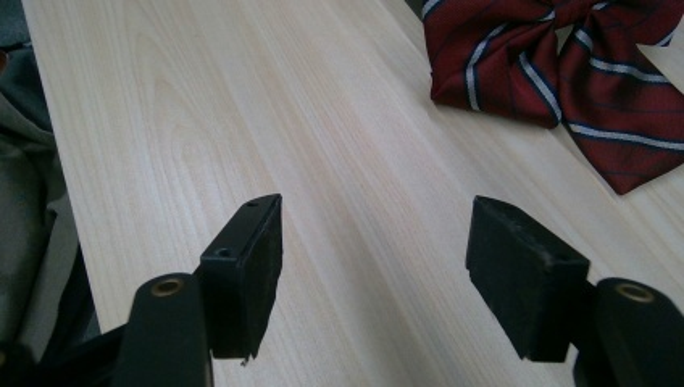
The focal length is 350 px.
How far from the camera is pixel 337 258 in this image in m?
0.172

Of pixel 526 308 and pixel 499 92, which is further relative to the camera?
pixel 499 92

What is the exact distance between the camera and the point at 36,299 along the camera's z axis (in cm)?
24.0

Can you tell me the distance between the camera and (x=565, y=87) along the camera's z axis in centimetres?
17.4

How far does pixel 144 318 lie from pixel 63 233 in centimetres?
25.2

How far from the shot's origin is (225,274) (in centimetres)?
7.1

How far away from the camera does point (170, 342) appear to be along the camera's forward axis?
0.055 metres

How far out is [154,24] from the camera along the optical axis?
229 millimetres

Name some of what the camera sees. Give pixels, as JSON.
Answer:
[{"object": "striped tie", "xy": [563, 73]}]

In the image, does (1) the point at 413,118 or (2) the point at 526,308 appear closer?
(2) the point at 526,308

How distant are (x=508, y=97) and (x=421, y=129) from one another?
0.045 m

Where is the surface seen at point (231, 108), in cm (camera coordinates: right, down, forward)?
(-6.3, -5.0, 20.3)

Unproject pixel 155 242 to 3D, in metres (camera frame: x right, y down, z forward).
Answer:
(-0.096, 0.025, 0.181)

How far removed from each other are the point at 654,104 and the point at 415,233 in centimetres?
13.9

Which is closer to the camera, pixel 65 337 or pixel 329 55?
pixel 329 55

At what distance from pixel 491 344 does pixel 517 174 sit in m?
0.083

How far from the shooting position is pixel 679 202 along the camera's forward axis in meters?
0.167

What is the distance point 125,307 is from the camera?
0.172 metres
